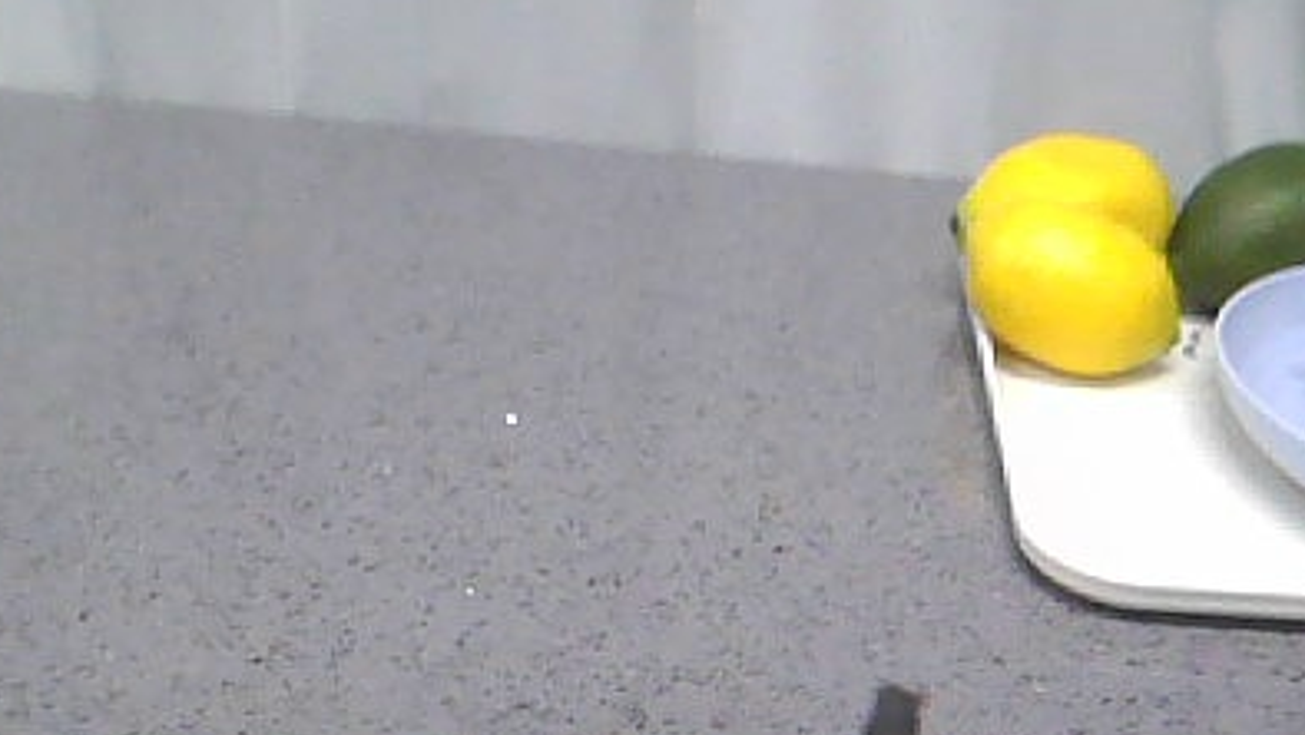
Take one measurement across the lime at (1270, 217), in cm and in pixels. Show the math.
Real span ≈ 5.0 cm
Endpoints: (1247, 152), (1288, 267)
Apparent span = √((1288 − 1247)² + (267 − 152)²) = 122 px
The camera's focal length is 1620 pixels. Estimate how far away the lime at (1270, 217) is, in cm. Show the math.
Depth = focal length × real span / apparent span = 1620 × 5.0 / 122 = 66.4 cm
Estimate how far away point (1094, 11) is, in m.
0.739
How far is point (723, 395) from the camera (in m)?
0.553
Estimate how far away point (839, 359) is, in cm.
58.7
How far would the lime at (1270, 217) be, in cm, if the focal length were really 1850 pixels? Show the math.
Depth = focal length × real span / apparent span = 1850 × 5.0 / 122 = 75.8 cm
